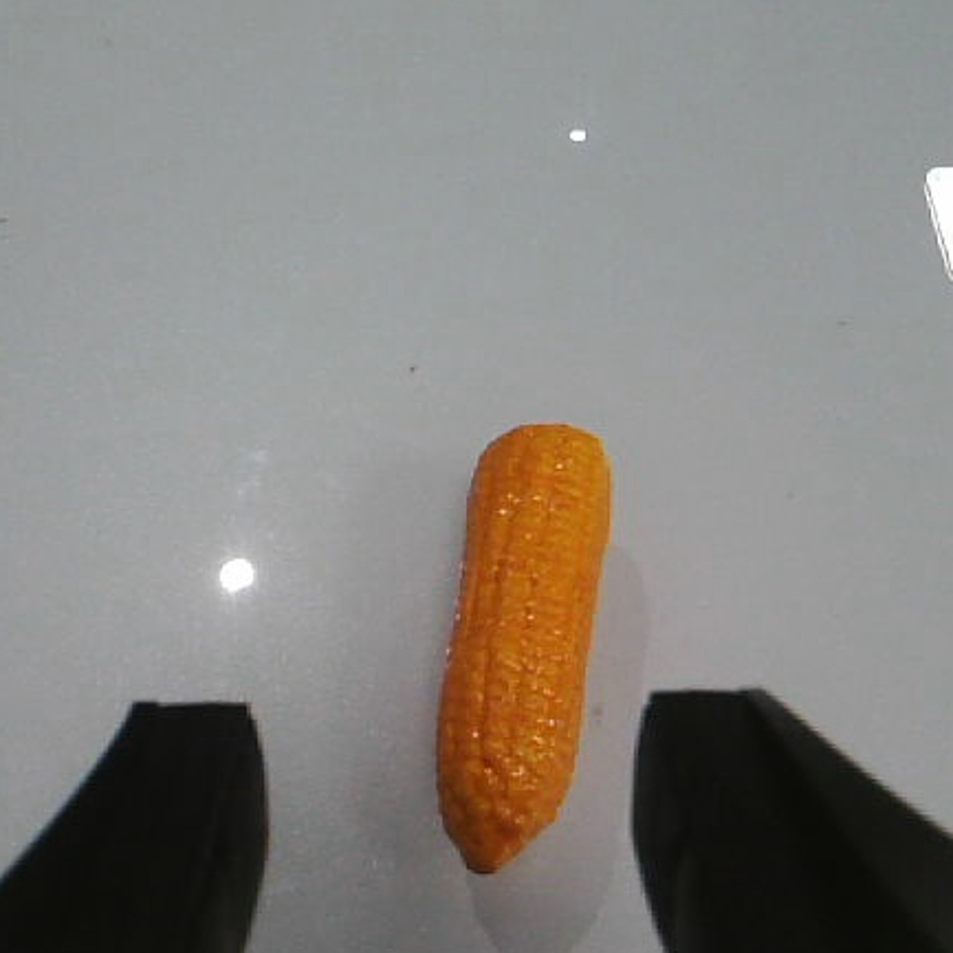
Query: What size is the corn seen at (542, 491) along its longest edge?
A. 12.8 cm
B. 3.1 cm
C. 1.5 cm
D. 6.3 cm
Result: A
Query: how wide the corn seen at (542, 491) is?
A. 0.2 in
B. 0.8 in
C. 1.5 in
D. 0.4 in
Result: C
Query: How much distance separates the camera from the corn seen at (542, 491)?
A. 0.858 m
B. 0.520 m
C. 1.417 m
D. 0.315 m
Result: D
